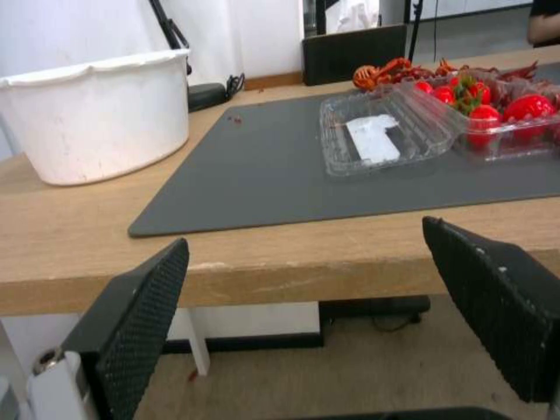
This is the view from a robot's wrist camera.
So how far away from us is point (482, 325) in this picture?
0.085 m
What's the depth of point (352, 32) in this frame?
0.617 m
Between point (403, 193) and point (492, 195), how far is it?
0.056 m
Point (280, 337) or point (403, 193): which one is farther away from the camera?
Point (280, 337)
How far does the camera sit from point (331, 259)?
0.166 m
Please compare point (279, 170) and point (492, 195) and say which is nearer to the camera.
Point (492, 195)
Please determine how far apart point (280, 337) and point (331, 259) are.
0.982 m
